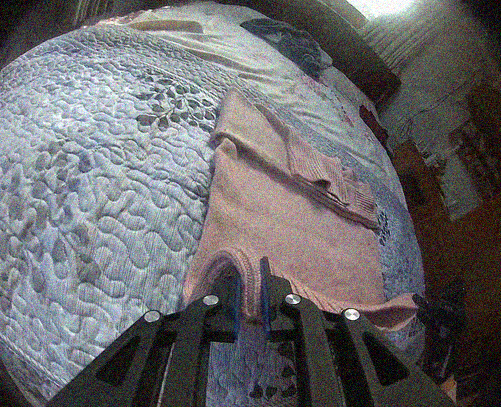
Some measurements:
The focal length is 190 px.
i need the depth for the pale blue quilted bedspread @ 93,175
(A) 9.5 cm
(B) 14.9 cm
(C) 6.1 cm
B
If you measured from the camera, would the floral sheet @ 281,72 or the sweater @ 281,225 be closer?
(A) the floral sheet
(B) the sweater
B
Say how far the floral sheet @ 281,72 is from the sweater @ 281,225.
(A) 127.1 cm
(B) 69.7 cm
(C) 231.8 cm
B
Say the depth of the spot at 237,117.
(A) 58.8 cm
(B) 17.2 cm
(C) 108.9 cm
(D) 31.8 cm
D
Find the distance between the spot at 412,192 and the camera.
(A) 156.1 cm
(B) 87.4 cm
A
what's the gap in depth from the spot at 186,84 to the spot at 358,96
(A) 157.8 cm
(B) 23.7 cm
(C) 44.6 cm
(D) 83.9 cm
D
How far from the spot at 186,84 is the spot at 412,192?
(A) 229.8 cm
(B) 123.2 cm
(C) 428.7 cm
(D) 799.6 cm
A
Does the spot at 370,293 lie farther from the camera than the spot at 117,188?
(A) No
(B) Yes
B
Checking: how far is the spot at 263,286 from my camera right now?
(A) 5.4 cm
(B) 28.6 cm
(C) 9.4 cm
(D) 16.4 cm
C
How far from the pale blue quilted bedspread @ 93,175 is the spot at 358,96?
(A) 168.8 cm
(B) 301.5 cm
A
